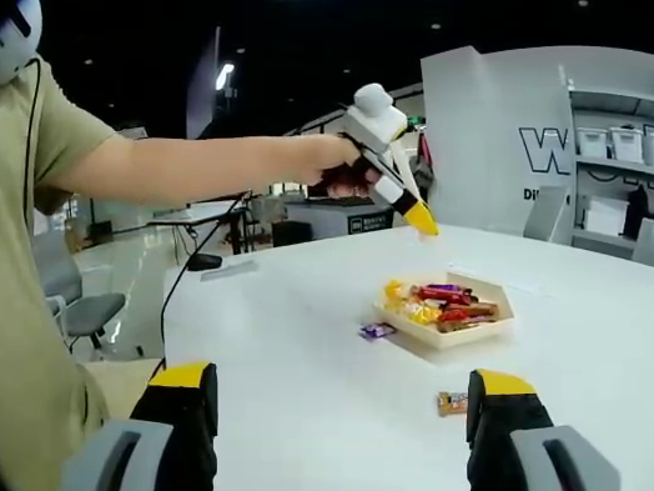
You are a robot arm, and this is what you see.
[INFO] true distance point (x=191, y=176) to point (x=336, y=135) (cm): 18.2
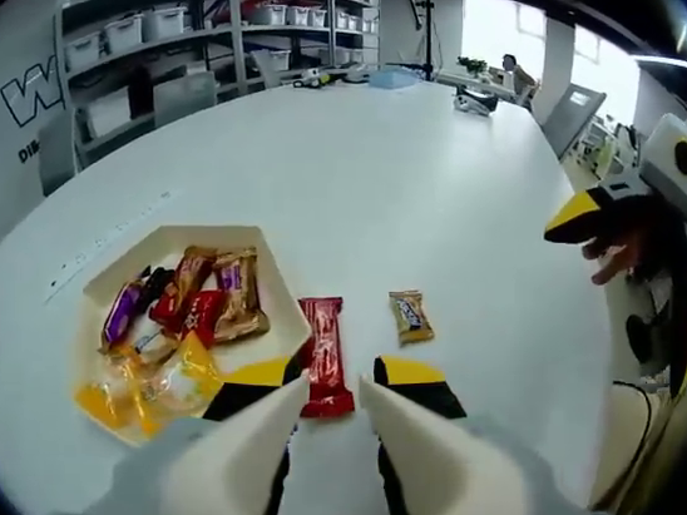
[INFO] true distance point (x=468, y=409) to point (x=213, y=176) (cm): 42.7
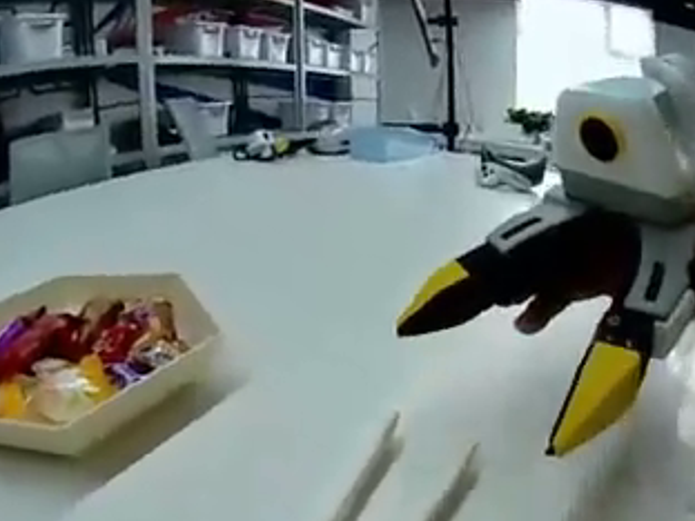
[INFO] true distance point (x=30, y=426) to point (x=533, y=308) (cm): 26.5
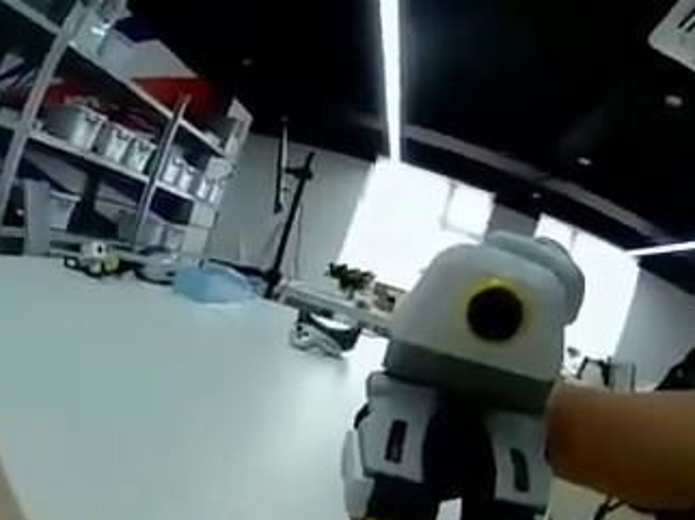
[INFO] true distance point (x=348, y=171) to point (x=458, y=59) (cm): 267.7
